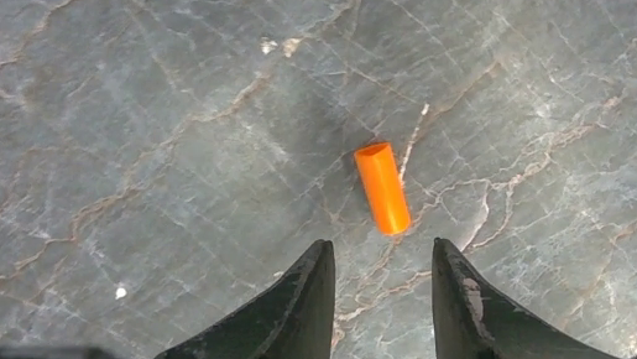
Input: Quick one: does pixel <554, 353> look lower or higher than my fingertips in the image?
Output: lower
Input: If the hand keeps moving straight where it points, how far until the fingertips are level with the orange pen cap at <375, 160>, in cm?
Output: ~3.8 cm
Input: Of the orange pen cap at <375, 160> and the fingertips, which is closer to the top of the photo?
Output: the orange pen cap at <375, 160>
